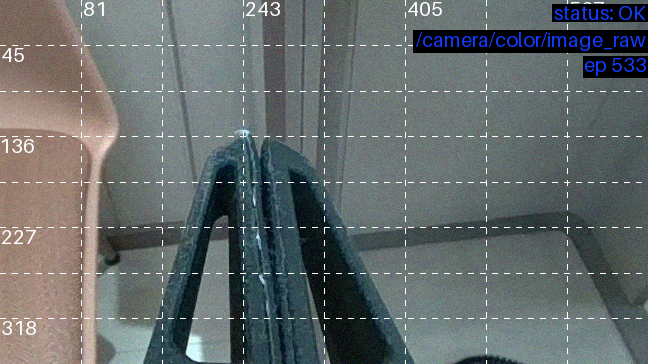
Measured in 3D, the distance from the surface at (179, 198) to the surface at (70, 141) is 588 mm.
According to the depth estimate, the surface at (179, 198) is 1093 mm from the camera.
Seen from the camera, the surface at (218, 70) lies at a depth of 881 mm.
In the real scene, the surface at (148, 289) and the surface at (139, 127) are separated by 294 mm, point to point.
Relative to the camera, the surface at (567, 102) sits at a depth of 952 mm.
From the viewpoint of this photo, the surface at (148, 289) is 1082 mm away.
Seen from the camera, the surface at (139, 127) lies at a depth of 941 mm.
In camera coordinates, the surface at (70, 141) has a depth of 509 mm.
